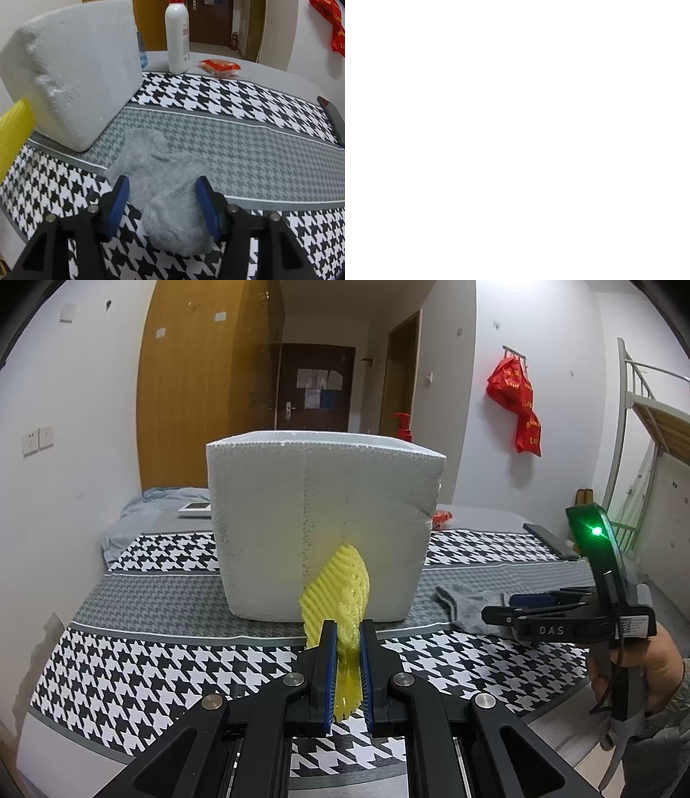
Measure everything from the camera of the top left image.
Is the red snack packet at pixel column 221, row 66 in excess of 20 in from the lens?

No

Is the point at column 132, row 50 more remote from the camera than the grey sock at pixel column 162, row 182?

Yes

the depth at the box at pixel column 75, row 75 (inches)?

4.6

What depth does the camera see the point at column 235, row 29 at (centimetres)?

256.2

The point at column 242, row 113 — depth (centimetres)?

20.4

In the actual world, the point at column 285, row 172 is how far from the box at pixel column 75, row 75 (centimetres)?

24.8

